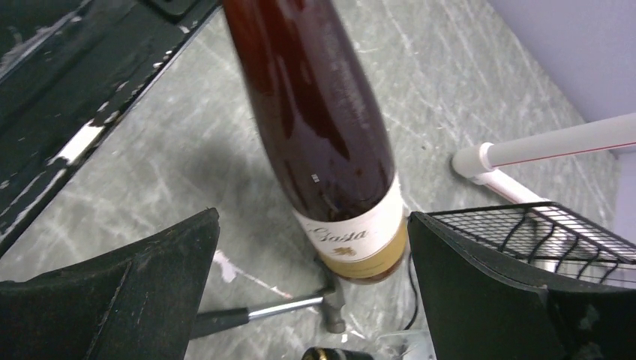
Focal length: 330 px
Which arrow key, left or right, moves a cursor on this image from the wine bottle near x=310, y=94 toward the hammer near x=213, y=322?
left
If I tell someone standing where the camera is to look left of the hammer near x=213, y=322 to find the wine bottle near x=310, y=94, is that correct advice?
no
If this image were a map with north pointing down, which of the hammer near x=213, y=322 or the wine bottle near x=310, y=94 would lie further north?
the hammer
If each object's y is its pixel distance from the top edge of the image, which is farther from zero, the wine bottle near x=310, y=94 or the hammer near x=213, y=322?
the hammer
